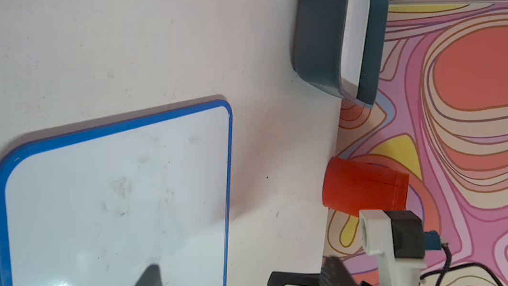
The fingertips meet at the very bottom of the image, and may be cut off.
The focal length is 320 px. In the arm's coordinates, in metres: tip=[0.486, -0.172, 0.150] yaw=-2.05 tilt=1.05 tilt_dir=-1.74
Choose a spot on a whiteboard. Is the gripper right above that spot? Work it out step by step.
Whiteboard: at (109, 201)
Spot straight below the gripper: (7, 180)
Gap right in the picture ≈ 0.058 m
Gap up in the picture ≈ -0.036 m
Picture right, in the arm's axes = (cos(yaw), sin(yaw)) = (cos(-2.05), sin(-2.05)) = (-0.461, -0.887)
Picture up, in the arm's axes = (-sin(yaw), cos(yaw)) = (0.887, -0.461)
Move = gap right * picture right + gap up * picture up = 0.058 * (-0.461, -0.887) + (-0.036) * (0.887, -0.461) = (-0.059, -0.035) m
New position = tip + move = (0.486, -0.172) + (-0.059, -0.035) = (0.427, -0.207) m
Length of the move = sqrt((-0.059)^2 + (-0.035)^2) = 0.069 m
Lined up (within 0.02 m)? 0.069 >= 0.02, so no
